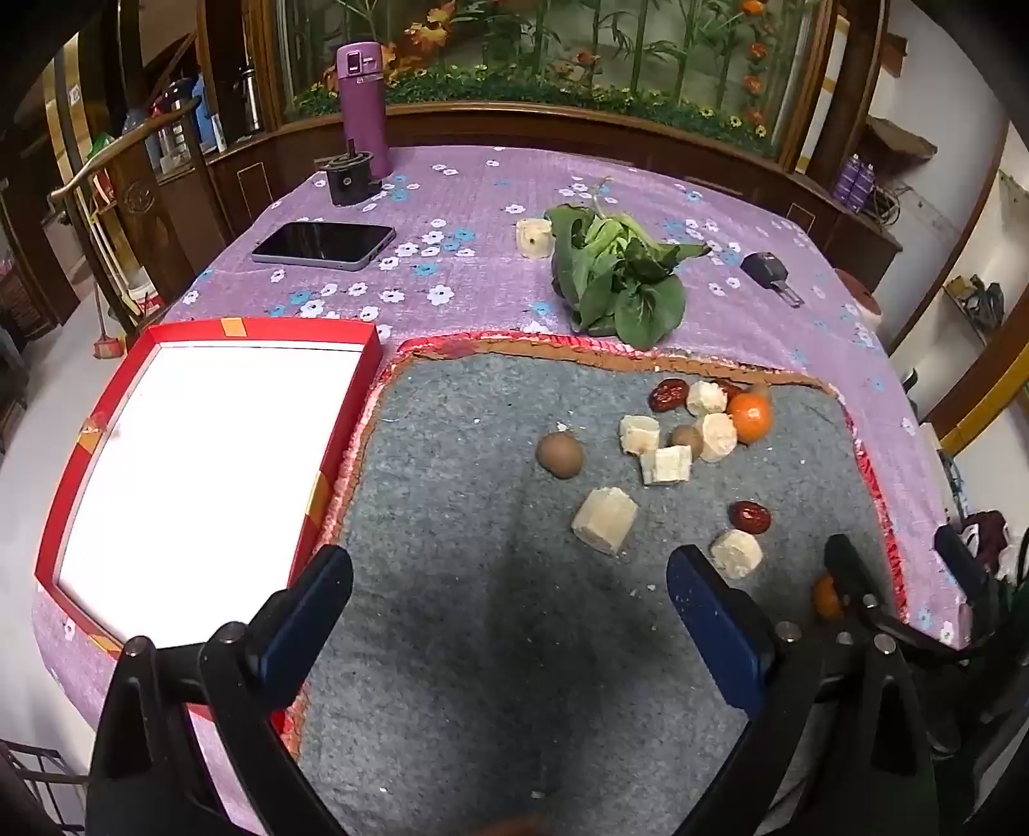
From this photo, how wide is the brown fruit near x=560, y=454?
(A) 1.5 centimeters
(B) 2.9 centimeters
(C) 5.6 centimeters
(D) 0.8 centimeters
(B) 2.9 centimeters
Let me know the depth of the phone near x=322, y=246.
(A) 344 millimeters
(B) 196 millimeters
(A) 344 millimeters
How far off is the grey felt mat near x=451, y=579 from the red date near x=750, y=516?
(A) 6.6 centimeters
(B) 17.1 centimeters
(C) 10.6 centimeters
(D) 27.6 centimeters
(B) 17.1 centimeters
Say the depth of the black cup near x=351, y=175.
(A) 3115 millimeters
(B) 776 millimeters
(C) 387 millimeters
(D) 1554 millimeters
(C) 387 millimeters
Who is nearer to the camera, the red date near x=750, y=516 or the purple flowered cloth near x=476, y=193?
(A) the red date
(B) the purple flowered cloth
(A) the red date
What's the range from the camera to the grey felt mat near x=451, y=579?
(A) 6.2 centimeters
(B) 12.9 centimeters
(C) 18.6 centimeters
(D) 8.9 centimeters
(C) 18.6 centimeters
